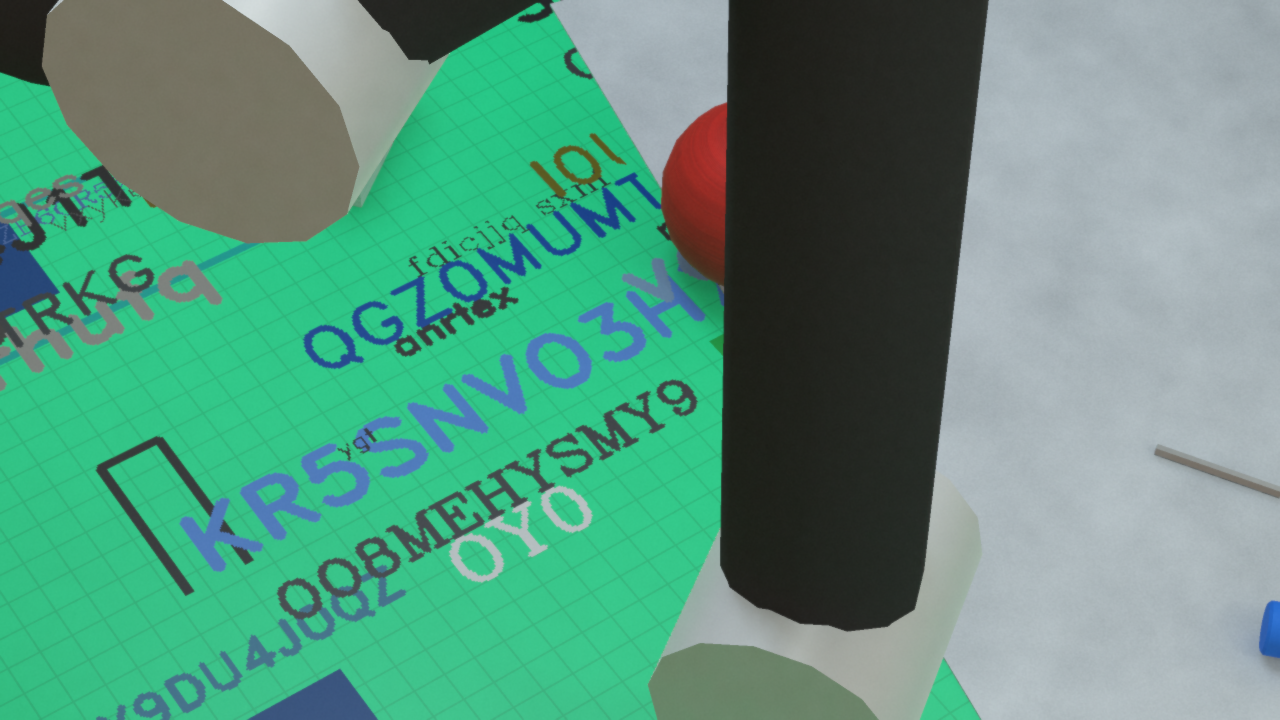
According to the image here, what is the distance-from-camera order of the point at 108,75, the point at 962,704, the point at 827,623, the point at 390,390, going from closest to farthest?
1. the point at 108,75
2. the point at 827,623
3. the point at 962,704
4. the point at 390,390

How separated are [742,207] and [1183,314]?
16.54 inches

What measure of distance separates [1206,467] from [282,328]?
0.324 m

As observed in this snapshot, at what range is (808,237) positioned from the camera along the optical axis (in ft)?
1.842

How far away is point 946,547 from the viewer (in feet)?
2.291

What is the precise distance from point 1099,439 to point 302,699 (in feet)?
0.941

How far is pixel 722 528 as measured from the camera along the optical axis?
26.59 inches

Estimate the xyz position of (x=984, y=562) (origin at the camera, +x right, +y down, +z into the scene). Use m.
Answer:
(0.114, 0.067, 0.882)

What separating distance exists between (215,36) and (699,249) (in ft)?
1.434

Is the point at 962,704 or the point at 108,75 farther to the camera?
the point at 962,704

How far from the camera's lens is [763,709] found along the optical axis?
68.0 cm

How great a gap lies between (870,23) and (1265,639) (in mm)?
401

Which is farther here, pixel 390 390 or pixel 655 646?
pixel 390 390

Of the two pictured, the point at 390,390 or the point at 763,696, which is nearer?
the point at 763,696

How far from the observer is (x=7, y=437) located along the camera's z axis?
0.904 metres

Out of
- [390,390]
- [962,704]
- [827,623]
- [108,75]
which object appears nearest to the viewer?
[108,75]

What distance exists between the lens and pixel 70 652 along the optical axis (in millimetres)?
850

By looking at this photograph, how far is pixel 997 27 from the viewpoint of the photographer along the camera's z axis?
104.8 centimetres

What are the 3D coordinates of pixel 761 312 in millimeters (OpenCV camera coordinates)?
(27, -10, 588)

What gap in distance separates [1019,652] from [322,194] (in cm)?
40.6

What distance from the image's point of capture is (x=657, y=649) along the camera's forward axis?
85.7 centimetres

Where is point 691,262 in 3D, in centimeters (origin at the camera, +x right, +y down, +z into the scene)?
(1.8, -3.4, 93.5)

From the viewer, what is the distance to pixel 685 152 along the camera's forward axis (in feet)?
3.032
